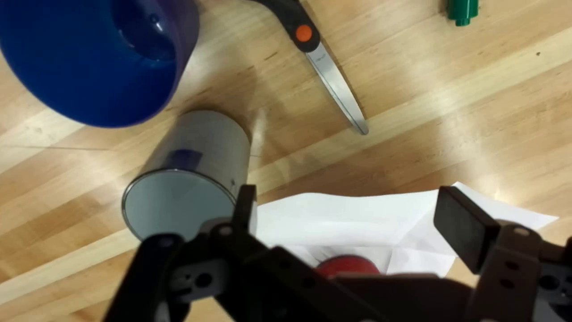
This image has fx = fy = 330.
[INFO] closest to lens, the spot at pixel (330, 259) or the spot at pixel (221, 29): The spot at pixel (221, 29)
[INFO] Euclidean the spot at pixel (341, 118)–the spot at pixel (376, 141): 0.039 meters
[INFO] depth separation the spot at pixel (85, 26) to the spot at pixel (341, 118): 0.068 meters
[INFO] depth margin the spot at pixel (237, 40) over the spot at pixel (455, 300): 0.155 meters
[INFO] Distance (the spot at pixel (237, 40), the spot at pixel (455, 300)): 0.215 meters
